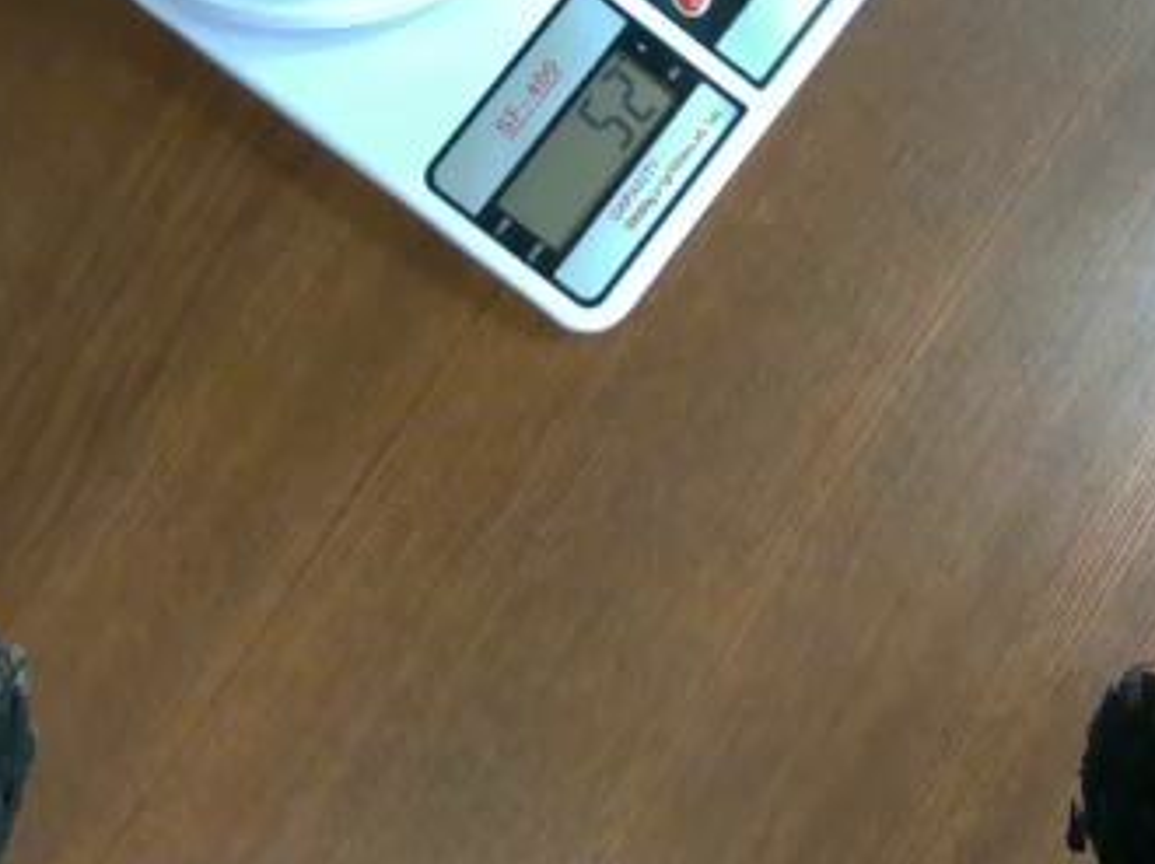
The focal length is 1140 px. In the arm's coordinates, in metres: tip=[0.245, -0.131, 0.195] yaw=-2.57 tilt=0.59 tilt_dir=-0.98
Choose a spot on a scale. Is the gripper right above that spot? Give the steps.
Scale: at (530, 8)
Spot straight below the gripper: (584, 554)
Error right in the image: about -0.015 m
Error up in the image: about 0.139 m
Image right, in the arm's axes = (cos(yaw), sin(yaw)) = (cos(-2.57), sin(-2.57)) = (-0.841, -0.541)
Image up, in the arm's axes = (-sin(yaw), cos(yaw)) = (0.541, -0.841)
Move = error right * image right + error up * image up = -0.015 * (-0.841, -0.541) + 0.139 * (0.541, -0.841) = (0.088, -0.109) m
Goal = tip + move = (0.245, -0.131) + (0.088, -0.109) = (0.333, -0.240) m
Length of the move = sqrt(0.088^2 + (-0.109)^2) = 0.140 m
Lined up (within 0.02 m)? 0.140 >= 0.02, so no
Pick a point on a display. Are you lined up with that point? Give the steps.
Display: at (624, 106)
Spot straight below the gripper: (584, 554)
Error right in the image: about 0.010 m
Error up in the image: about 0.115 m
Image right, in the arm's axes = (cos(yaw), sin(yaw)) = (cos(-2.57), sin(-2.57)) = (-0.841, -0.541)
Image up, in the arm's axes = (-sin(yaw), cos(yaw)) = (0.541, -0.841)
Move = error right * image right + error up * image up = 0.010 * (-0.841, -0.541) + 0.115 * (0.541, -0.841) = (0.054, -0.102) m
Goal = tip + move = (0.245, -0.131) + (0.054, -0.102) = (0.299, -0.233) m
Length of the move = sqrt(0.054^2 + (-0.102)^2) = 0.115 m
Lined up (within 0.02 m)? 0.115 >= 0.02, so no
